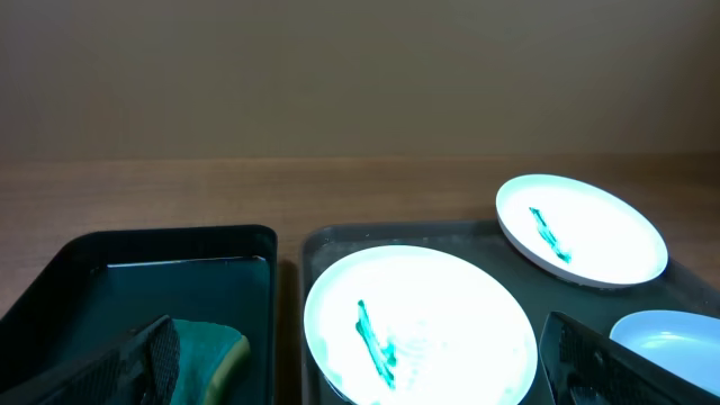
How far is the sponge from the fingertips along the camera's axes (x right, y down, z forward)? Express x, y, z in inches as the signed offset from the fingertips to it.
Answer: (-3.9, 2.5, 6.1)
